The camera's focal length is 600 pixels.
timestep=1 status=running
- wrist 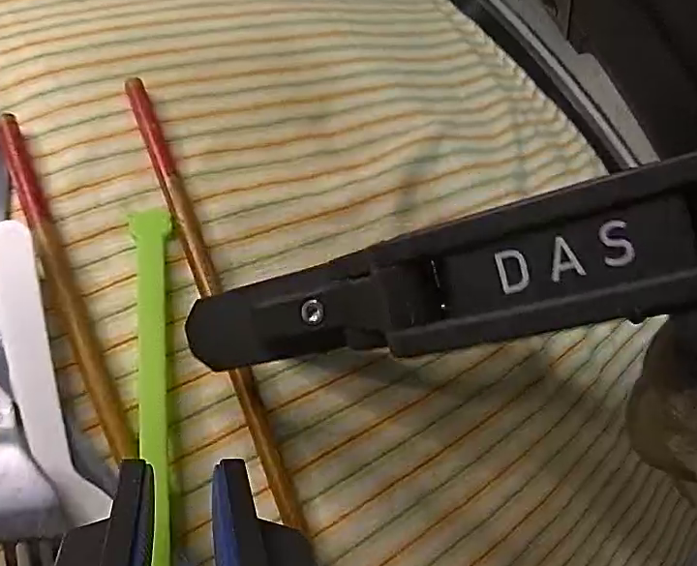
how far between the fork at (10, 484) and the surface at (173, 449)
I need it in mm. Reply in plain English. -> 45mm or so.
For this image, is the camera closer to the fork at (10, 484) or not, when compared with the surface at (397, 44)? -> Yes.
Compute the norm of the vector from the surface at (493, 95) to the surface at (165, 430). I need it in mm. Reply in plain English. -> Roughly 263mm.
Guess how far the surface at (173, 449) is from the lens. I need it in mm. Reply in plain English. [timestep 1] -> 149mm.
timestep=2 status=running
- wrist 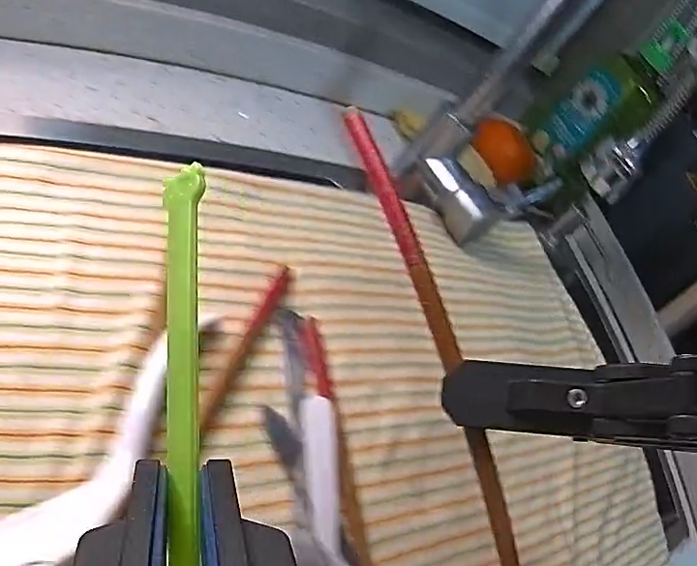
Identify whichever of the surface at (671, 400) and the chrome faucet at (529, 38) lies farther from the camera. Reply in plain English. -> The chrome faucet at (529, 38) is further.
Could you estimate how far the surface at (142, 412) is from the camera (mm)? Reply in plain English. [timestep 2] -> 211mm or so.
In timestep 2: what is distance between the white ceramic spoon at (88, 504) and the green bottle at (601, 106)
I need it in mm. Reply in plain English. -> 624mm or so.
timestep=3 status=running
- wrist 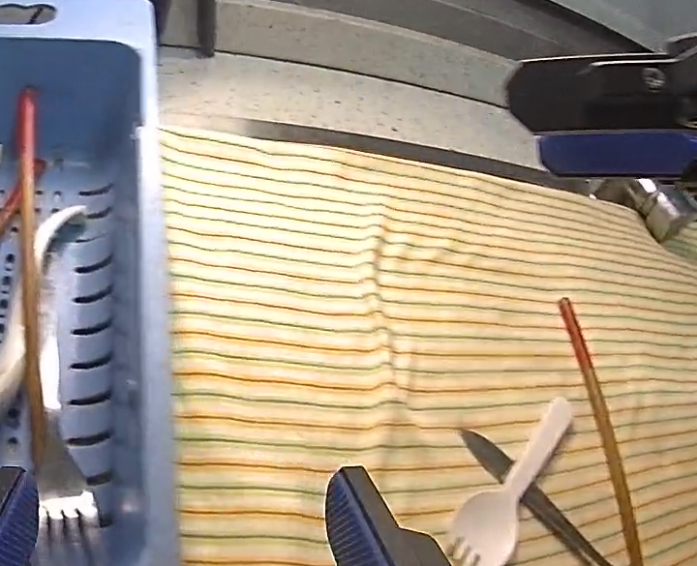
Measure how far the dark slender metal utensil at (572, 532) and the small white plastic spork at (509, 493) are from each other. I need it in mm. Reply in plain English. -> Looks like 40mm.
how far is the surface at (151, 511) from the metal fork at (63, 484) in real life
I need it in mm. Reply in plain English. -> Looks like 77mm.
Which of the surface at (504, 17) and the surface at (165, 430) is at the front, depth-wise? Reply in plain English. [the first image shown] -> Closer: the surface at (165, 430)
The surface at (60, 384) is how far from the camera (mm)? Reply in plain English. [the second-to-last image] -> That's 210mm.
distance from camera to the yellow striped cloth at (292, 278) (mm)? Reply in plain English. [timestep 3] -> That's 273mm.
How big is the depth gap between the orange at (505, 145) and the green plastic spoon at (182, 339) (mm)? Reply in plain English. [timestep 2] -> The orange at (505, 145) is 497mm farther back.
